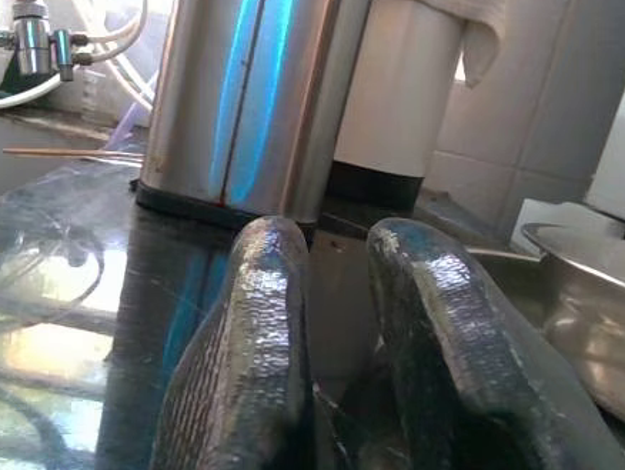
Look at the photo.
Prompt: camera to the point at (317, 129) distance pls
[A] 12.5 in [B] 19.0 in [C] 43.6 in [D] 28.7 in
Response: [A]

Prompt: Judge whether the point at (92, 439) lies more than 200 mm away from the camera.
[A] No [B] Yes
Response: [A]

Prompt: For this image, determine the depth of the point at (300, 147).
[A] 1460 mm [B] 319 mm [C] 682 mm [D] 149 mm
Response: [B]

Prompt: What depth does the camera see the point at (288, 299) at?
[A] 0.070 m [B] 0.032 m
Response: [A]

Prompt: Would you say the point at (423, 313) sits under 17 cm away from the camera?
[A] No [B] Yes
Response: [B]

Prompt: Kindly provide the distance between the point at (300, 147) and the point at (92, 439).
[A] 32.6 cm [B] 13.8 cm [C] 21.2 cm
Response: [C]

